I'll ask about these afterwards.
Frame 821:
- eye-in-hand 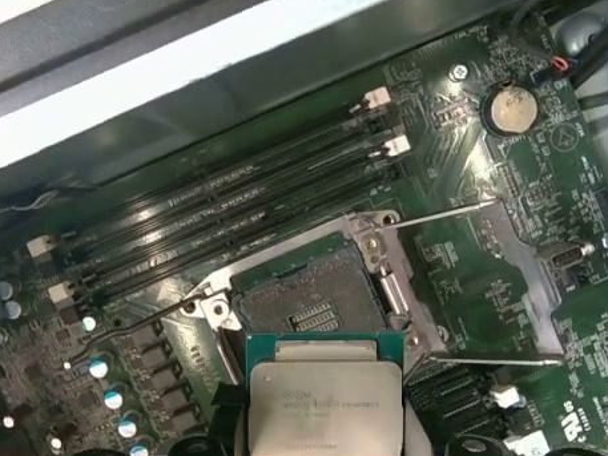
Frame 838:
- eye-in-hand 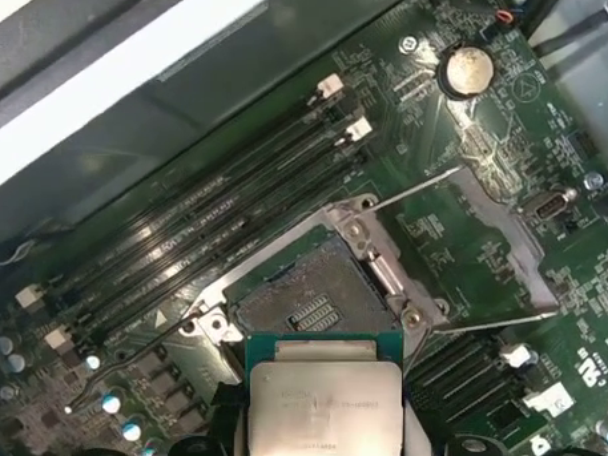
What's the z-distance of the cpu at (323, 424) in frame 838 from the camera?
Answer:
14.4 centimeters
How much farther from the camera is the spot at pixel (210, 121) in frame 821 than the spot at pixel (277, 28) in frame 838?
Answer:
5.6 centimeters
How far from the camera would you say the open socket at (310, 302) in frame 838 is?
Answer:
23.2 centimeters
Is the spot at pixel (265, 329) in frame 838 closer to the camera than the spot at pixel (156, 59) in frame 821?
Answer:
No
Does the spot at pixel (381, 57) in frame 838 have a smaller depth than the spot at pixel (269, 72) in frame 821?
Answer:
No
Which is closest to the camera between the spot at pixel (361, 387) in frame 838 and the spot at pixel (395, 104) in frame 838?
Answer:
The spot at pixel (361, 387) in frame 838
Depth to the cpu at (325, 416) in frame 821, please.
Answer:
14.4 centimeters
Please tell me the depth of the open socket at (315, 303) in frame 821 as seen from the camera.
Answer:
23.1 centimeters
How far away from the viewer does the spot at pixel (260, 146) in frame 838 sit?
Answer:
22.3 centimeters
